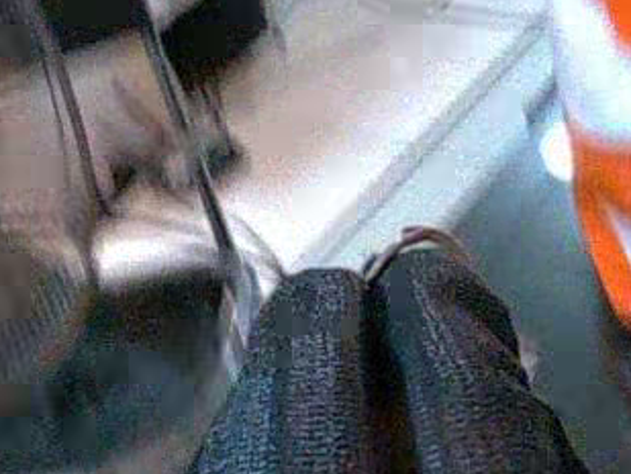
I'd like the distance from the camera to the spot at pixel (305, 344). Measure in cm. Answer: around 7.4 cm
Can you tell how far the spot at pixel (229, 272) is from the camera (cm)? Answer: around 68.2 cm
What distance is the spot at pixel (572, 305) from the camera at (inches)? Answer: around 13.4 in
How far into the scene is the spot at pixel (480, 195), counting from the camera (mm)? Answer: around 414 mm
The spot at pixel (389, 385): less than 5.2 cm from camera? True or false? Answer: false
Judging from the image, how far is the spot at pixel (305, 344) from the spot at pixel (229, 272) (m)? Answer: around 0.613 m
